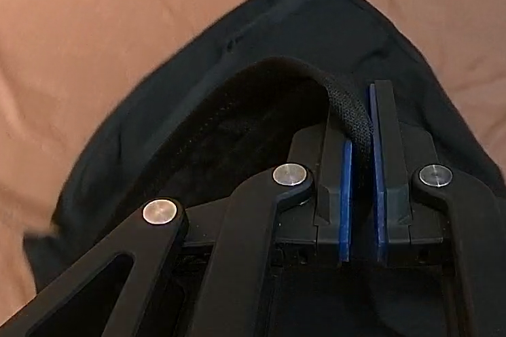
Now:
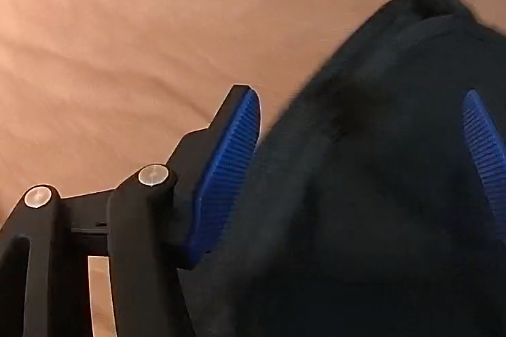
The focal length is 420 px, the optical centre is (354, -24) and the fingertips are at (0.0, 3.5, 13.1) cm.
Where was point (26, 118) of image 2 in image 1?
out of view
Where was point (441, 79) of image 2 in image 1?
[324, 27]
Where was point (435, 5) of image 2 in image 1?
out of view
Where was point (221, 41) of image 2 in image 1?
out of view
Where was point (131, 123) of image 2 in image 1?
[116, 1]
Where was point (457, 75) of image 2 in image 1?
[335, 26]
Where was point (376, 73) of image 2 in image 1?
[281, 14]
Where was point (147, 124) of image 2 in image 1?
[127, 3]
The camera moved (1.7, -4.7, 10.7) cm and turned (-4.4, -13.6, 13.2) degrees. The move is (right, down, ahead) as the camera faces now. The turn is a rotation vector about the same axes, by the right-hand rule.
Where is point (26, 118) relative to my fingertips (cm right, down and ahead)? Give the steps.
Same point in image 1: out of view, so can't triangulate
Depth by eye ≈ 15.7 cm
Right of the camera ≈ -16.9 cm
Down from the camera ≈ 7.3 cm
Offset = (right, down, depth) − fingertips = (-16.9, 7.3, 15.7) − (0.0, 3.5, 13.1) = (-16.9, 3.8, 2.6) cm
Would closing now pinch that exact spot? no
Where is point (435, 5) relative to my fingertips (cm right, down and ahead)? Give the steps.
Same point in image 1: out of view, so can't triangulate
Depth by eye ≈ 23.3 cm
Right of the camera = (x − centre x) × depth / focal length = (435 − 354) × 23.3 / 420 = 4.5 cm
Down from the camera = (y − centre y) × depth / focal length = (5 − (-24)) × 23.3 / 420 = 1.6 cm
Offset = (right, down, depth) − fingertips = (4.5, 1.6, 23.3) − (0.0, 3.5, 13.1) = (4.5, -1.9, 10.2) cm
Would closing now pinch that exact spot? no
